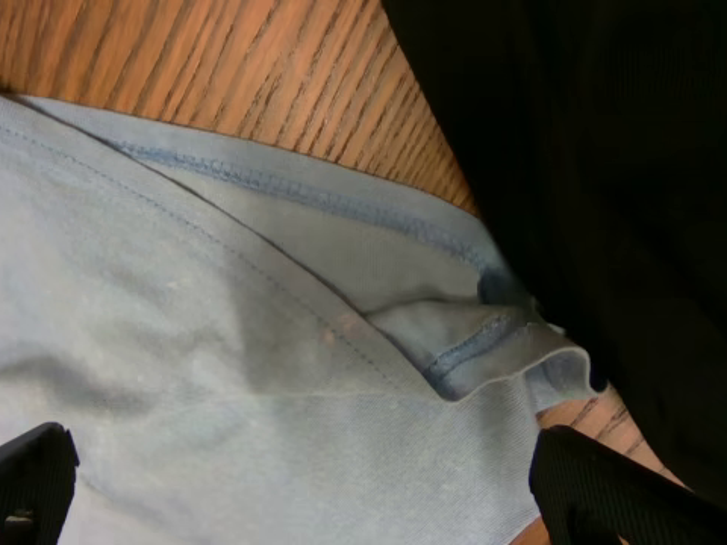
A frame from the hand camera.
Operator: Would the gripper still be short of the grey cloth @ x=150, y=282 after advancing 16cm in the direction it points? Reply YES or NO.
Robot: NO.
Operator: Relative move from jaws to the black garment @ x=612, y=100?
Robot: Right by 7.8cm; up by 5.9cm; forward by 5.8cm.
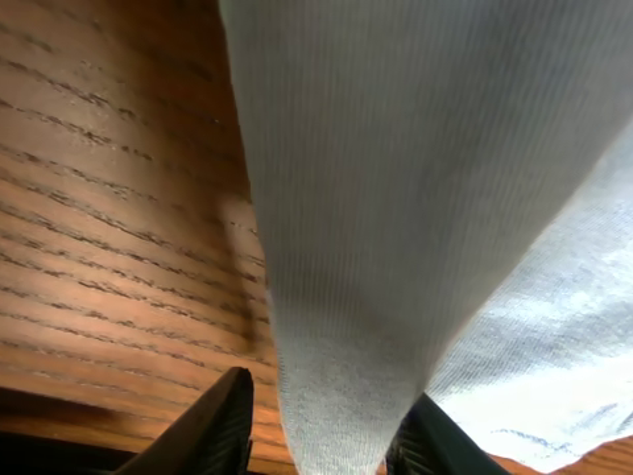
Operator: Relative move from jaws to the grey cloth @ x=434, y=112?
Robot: Right by 1.8cm; up by 6.1cm; back by 0.6cm.
